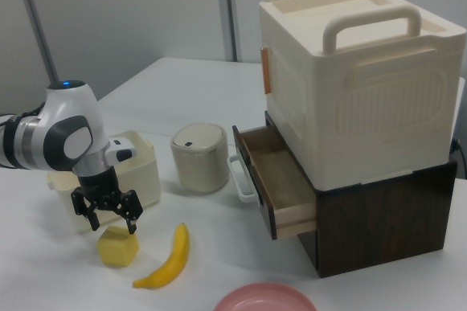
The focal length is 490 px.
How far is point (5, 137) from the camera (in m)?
0.840
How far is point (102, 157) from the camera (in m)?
0.941
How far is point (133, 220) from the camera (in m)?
1.032
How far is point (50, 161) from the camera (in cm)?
82.2
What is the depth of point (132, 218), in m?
1.026
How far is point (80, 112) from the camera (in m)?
0.876
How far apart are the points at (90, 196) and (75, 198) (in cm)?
7.1
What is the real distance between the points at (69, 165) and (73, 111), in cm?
9.7
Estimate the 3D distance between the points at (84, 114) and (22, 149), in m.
0.125
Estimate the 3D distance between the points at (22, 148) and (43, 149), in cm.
4.2
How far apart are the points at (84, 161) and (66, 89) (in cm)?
14.2
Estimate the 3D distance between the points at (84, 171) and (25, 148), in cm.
14.1
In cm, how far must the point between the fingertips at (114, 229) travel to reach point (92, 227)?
5.0
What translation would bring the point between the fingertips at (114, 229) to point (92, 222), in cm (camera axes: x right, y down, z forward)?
-4.7, -1.7, -0.8
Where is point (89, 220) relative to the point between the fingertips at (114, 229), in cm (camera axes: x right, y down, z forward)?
-5.2, -2.0, -0.9
